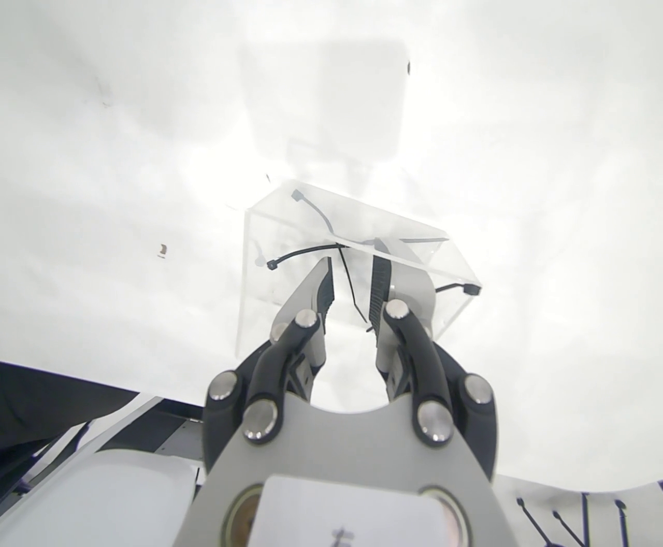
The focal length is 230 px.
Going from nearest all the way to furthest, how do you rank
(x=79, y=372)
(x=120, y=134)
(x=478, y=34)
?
1. (x=478, y=34)
2. (x=120, y=134)
3. (x=79, y=372)

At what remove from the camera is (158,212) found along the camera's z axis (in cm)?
13.2

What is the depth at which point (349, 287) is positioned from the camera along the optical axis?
5.87 inches

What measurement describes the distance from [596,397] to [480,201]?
209mm

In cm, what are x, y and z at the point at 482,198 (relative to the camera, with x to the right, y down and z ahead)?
(6.5, -2.9, 11.4)

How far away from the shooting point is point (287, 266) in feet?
0.47

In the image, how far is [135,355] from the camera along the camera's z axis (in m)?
0.21

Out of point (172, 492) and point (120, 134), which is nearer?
point (120, 134)

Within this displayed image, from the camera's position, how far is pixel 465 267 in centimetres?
13.3

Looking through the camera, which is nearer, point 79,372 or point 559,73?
point 559,73

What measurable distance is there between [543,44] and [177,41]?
0.14m

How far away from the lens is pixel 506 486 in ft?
6.49

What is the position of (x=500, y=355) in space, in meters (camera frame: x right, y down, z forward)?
(0.111, 0.074, 0.171)

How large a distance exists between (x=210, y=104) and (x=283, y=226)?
63 mm

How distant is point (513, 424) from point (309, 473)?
256mm

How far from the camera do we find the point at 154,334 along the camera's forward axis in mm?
192

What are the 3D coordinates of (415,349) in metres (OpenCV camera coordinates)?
(0.020, 0.030, 0.073)

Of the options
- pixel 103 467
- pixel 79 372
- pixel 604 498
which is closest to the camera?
pixel 79 372

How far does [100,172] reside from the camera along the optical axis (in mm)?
122

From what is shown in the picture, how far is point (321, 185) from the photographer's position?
0.12m

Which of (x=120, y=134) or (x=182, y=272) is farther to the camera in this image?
(x=182, y=272)

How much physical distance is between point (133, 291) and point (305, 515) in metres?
0.20

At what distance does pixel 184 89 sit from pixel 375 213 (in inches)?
3.97
